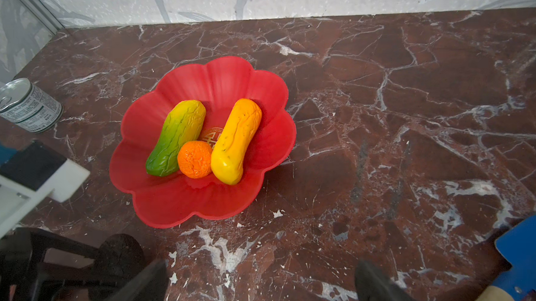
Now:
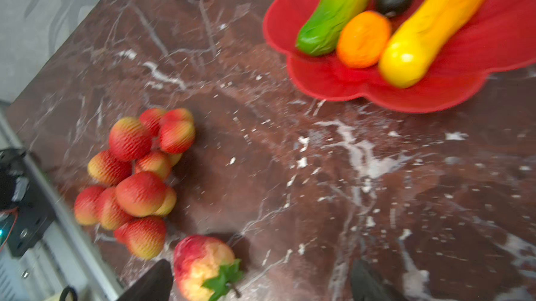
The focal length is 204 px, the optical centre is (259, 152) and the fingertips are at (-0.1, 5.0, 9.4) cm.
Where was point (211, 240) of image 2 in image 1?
out of view
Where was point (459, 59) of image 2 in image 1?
[262, 155]
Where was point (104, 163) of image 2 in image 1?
out of view
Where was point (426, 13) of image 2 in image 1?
[225, 134]
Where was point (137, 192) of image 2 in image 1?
out of view
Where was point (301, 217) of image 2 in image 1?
out of view
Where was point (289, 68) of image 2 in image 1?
[135, 206]
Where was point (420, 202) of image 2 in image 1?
[265, 280]
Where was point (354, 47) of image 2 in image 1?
[189, 167]
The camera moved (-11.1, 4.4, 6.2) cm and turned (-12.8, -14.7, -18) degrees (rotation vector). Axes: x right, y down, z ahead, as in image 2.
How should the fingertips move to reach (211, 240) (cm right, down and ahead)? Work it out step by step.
Match in image 1: out of view, so can't triangulate
Depth ≈ 19.2 cm
Right of the camera ≈ -4.5 cm
Down from the camera ≈ 7.7 cm
From the fingertips = (right, down, depth) - fingertips = (-4.5, 7.7, 19.2) - (-0.1, 5.0, 9.4) = (-4.4, 2.7, 9.8) cm
Between the fingers? no
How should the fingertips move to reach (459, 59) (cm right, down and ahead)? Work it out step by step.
Match in image 1: (262, 155)
Lens distortion: small
With the camera's turn undone = (262, 155) rotated by (12.8, 14.7, 18) degrees = (322, 118)
Parallax in x = 322 - 459 = -137 px
Pixels from centre = 322 - 259 = 63 px
Depth = (focal length · move right - pixels from centre · move ahead) / parallax = (204 · (-11.1) - 63 · 6.2) / (-137) = (-2264.4 - 390.6) / (-137) = -2655 / (-137) = 19.4 cm
Right of the camera ≈ 19.1 cm
Down from the camera ≈ -8.3 cm
From the fingertips = (right, down, depth) - fingertips = (19.1, -8.3, 19.4) - (-0.1, 5.0, 9.4) = (19.2, -13.3, 10.0) cm
Between the fingers? no
